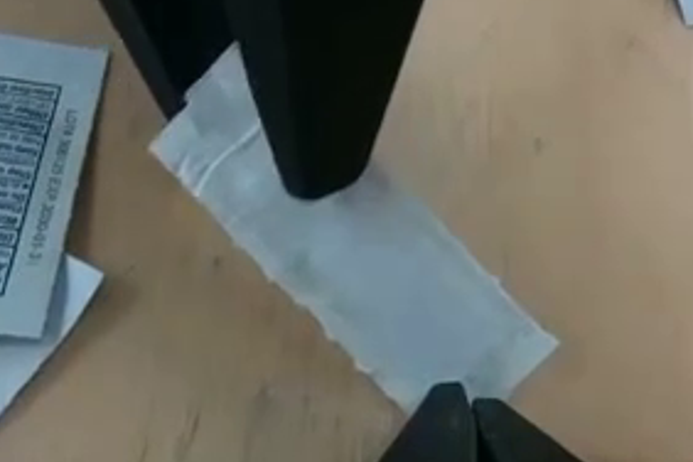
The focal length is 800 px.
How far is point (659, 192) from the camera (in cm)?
13.4
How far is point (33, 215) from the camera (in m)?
0.109
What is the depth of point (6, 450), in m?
0.098
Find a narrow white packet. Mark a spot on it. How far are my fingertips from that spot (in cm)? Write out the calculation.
Where the fingertips would meet: pixel (478, 429), depth: about 11.0 cm
Narrow white packet: pixel (362, 256), depth: about 11.5 cm
Ahead = object depth - fingertip depth = 11.5 - 11.0 = 0.5 cm
Right of the fingertips: about -1.6 cm
Down from the fingertips: about -2.4 cm
Total distance = sqrt(ahead^2 + right^2 + down^2) = sqrt(0.5^2 + (-1.6)^2 + (-2.4)^2) = 2.9 cm
